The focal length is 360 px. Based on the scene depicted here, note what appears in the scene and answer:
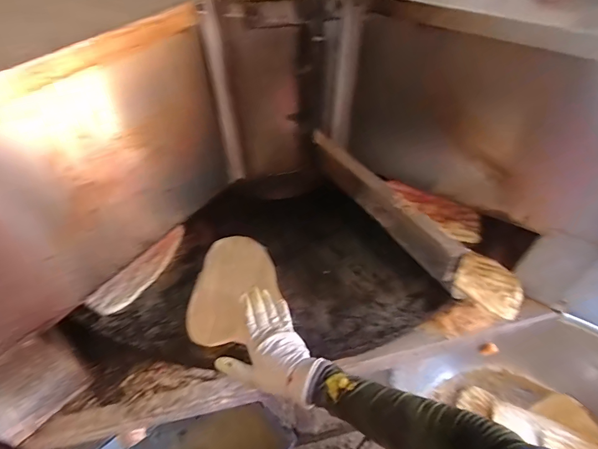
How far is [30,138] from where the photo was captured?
1.240 feet

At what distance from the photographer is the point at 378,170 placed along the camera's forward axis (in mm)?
812

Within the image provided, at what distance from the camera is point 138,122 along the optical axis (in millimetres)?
478

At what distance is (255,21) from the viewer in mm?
530

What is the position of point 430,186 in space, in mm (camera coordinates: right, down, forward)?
(270, -77, 738)

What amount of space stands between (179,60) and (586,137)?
75.3 centimetres

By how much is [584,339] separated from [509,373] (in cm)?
20.9

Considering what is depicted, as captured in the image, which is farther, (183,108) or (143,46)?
(183,108)

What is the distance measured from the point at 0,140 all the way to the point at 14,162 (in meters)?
0.026

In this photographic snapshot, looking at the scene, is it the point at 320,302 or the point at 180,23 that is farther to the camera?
the point at 320,302

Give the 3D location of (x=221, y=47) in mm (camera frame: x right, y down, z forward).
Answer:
(-115, -264, 549)

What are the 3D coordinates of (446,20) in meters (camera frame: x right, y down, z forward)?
(0.198, -0.273, 0.490)

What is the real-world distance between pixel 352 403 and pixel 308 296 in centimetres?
24.2

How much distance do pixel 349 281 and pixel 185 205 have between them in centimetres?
32.2

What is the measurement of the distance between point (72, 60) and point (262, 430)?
817mm

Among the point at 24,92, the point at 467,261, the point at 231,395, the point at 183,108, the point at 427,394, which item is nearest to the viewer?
the point at 24,92

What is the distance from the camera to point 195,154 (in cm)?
58.7

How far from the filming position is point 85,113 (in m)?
0.415

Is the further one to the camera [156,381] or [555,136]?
[555,136]

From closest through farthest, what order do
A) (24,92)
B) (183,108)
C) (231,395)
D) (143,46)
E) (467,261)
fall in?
1. (24,92)
2. (143,46)
3. (183,108)
4. (231,395)
5. (467,261)

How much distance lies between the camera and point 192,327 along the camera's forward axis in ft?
1.945

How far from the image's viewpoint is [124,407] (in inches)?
22.65

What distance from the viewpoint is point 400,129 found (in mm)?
713
